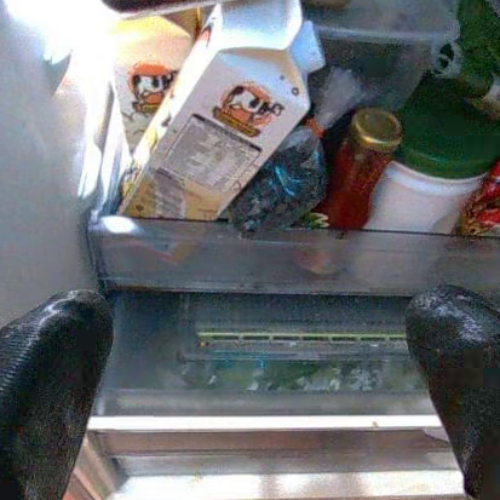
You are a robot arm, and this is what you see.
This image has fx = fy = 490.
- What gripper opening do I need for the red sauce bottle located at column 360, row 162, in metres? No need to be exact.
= 0.04
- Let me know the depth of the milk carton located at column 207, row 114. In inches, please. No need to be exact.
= 12
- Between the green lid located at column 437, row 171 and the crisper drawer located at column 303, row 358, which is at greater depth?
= crisper drawer
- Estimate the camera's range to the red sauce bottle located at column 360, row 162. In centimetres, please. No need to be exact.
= 35
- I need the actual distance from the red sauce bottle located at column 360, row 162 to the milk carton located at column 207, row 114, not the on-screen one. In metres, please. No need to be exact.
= 0.12
